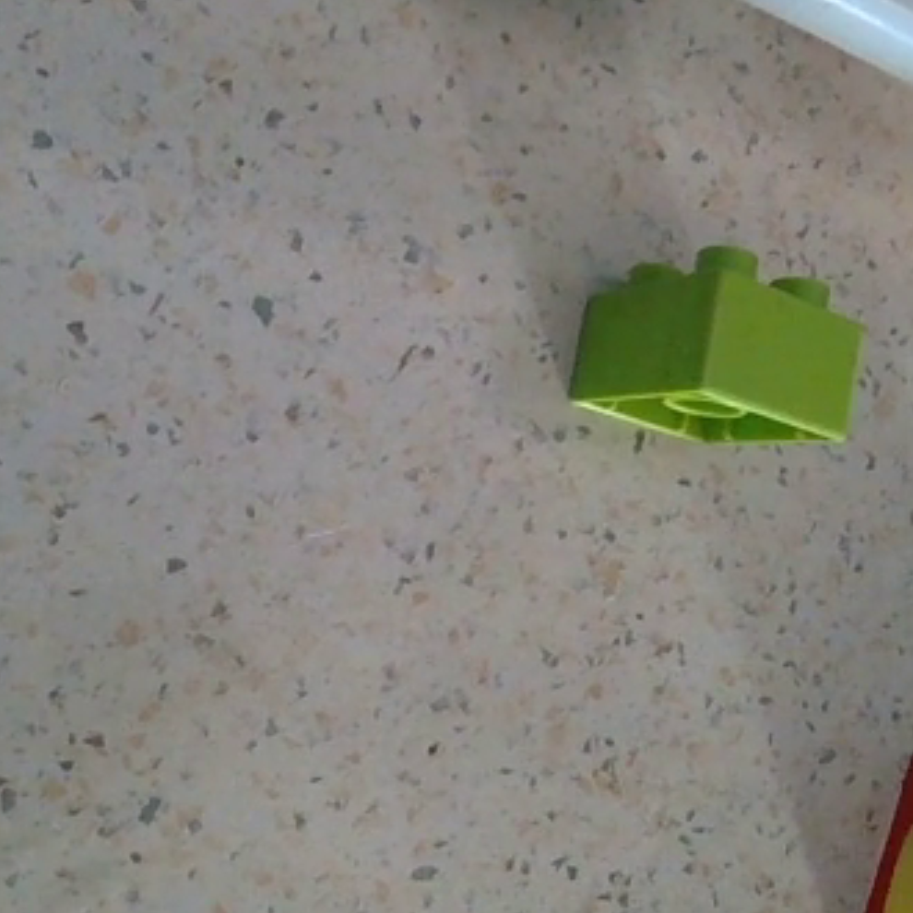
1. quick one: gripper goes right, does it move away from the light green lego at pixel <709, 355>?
nope
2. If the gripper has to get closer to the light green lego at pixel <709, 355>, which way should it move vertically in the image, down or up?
up
